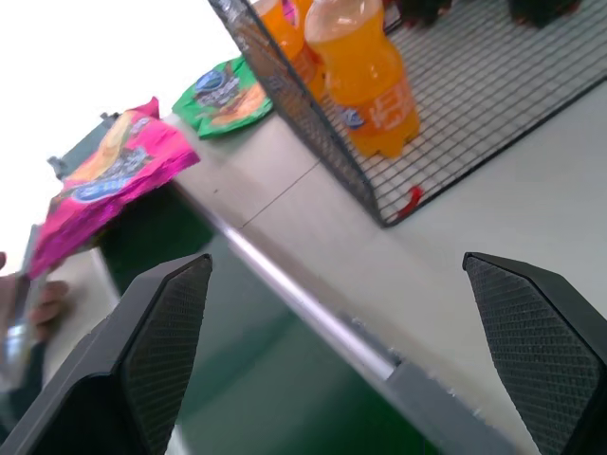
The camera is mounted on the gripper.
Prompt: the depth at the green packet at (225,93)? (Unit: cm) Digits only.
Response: 53.9

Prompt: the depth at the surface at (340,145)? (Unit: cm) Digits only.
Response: 22.2

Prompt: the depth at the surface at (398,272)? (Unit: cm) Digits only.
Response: 25.7

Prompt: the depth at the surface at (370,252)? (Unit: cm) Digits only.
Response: 27.9

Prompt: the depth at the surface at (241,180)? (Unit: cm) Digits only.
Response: 42.2

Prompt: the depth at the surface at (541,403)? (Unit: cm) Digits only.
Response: 7.1

